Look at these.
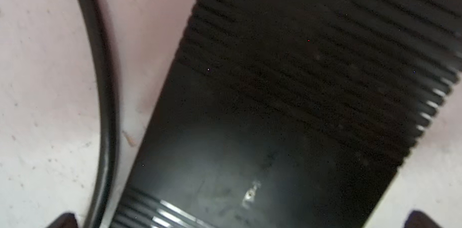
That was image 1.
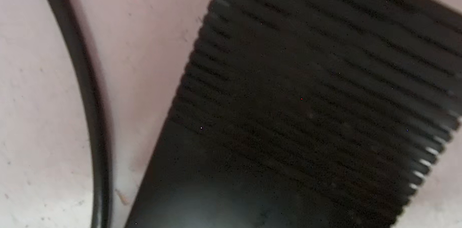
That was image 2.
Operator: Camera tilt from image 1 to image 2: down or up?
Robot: up
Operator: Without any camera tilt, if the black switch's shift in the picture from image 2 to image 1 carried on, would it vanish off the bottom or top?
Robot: top
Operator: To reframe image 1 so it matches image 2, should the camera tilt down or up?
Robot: up
